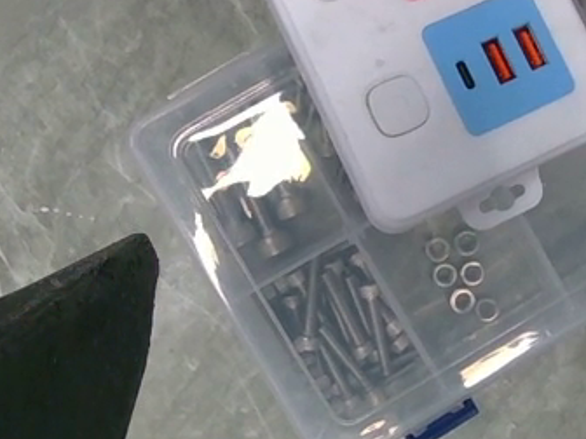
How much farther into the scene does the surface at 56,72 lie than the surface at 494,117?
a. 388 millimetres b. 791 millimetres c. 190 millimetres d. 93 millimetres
d.

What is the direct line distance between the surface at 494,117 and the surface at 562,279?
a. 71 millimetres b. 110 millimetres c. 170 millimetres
b.

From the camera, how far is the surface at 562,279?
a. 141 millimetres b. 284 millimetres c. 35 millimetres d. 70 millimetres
b.

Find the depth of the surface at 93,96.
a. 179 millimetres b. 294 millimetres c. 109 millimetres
b.

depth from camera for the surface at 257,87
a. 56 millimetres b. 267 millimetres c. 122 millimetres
b.

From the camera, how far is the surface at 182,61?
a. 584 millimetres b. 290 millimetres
b.

